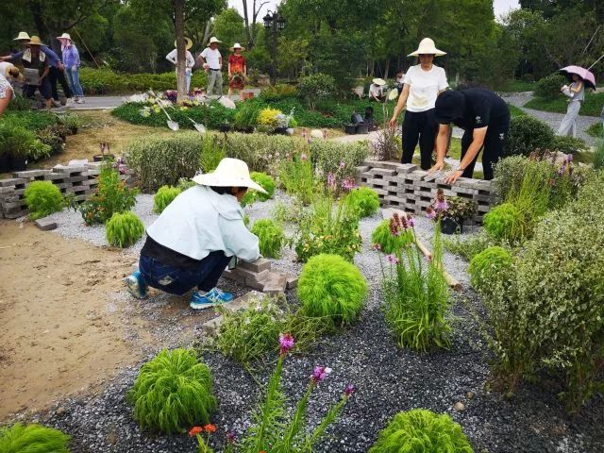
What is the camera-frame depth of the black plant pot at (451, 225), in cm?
505.9
